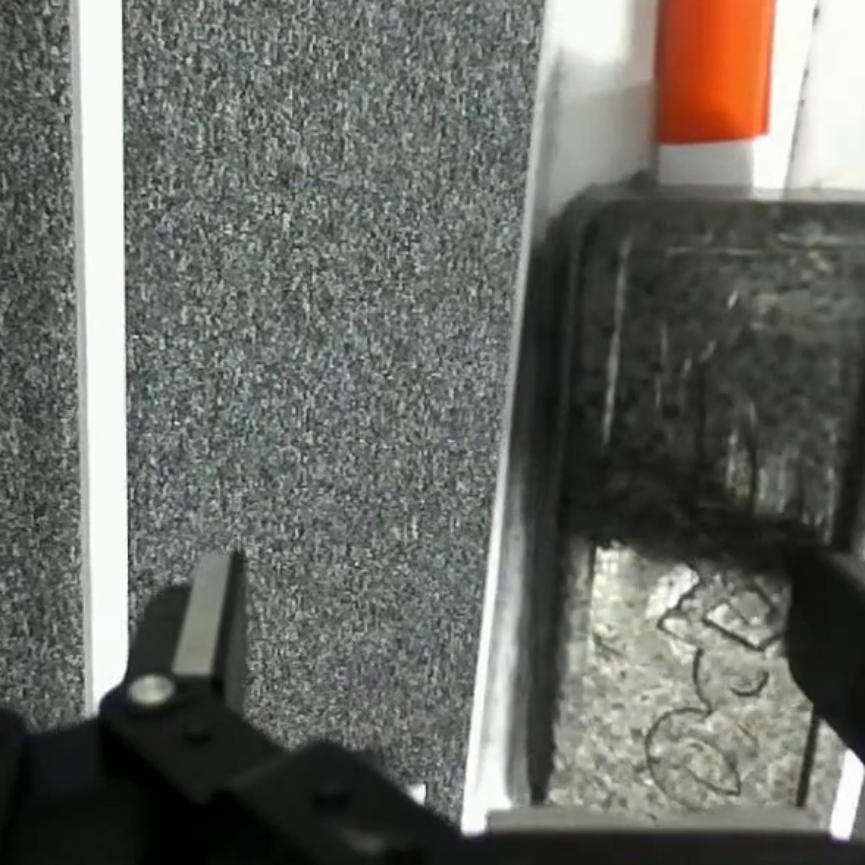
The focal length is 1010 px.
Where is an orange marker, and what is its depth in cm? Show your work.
Location: (720, 72)
Endpoints: (656, 37), (771, 41)
Apparent span = √((771 − 656)² + (41 − 37)²) = 115 px
True span ≈ 1.9 cm
Depth = focal length × true span ÷ apparent span = 1010 × 1.9 ÷ 115 = 16.7 cm
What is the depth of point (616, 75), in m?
0.170
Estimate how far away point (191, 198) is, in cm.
93.5
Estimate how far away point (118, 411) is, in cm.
79.7
